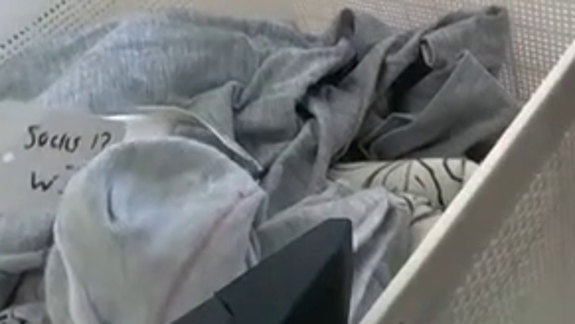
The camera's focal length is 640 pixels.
Prompt: Does this frame include the paper label?
Response: yes

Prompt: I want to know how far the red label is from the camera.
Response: I don't see a red label.

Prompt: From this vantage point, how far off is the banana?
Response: I can't answer that: there isn't a banana in the photo.

